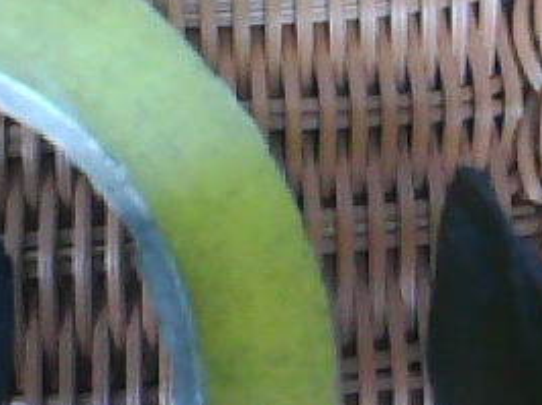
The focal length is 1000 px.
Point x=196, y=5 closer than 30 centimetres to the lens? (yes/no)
Yes
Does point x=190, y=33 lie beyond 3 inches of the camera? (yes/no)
Yes
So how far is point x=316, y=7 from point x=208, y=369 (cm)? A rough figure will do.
Roughly 7 centimetres
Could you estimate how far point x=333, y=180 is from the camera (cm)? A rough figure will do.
Roughly 17 centimetres
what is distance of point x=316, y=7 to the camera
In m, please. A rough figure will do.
Roughly 0.17 metres
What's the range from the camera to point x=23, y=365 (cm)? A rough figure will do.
Roughly 17 centimetres
